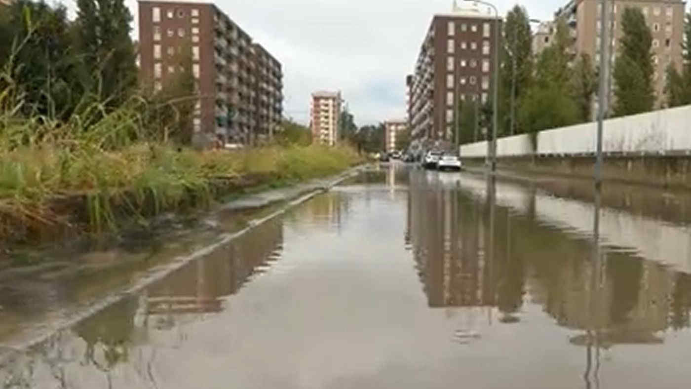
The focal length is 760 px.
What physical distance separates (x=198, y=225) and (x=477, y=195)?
14238 mm

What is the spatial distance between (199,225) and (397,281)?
670 cm

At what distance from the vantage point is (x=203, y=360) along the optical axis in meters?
5.54

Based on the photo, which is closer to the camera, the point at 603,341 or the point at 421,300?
the point at 603,341

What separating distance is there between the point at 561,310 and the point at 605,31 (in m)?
27.9

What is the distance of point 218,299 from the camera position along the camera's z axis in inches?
309

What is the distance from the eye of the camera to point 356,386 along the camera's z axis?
499 centimetres

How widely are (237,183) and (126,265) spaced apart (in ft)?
40.9

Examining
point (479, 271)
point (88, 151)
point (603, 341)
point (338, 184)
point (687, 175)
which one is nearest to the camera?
point (603, 341)

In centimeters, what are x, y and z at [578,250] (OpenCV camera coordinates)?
(354, 84, 1160)

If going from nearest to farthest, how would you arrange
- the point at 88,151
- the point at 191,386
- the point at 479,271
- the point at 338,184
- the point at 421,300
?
the point at 191,386, the point at 421,300, the point at 479,271, the point at 88,151, the point at 338,184

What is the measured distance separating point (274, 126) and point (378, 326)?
56283 millimetres

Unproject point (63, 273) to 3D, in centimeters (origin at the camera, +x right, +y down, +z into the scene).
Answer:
(-333, 93, 900)

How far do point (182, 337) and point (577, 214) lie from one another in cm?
1404

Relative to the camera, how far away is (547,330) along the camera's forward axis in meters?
6.48

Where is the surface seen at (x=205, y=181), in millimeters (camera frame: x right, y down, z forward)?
(-3203, -288, 17453)

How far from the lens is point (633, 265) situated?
10023mm

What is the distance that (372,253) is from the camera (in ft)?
37.0

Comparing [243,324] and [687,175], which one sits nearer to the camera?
[243,324]

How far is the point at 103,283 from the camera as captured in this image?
28.2 feet

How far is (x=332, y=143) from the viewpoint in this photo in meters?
59.9

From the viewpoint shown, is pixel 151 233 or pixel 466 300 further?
pixel 151 233

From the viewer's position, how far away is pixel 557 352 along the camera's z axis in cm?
573
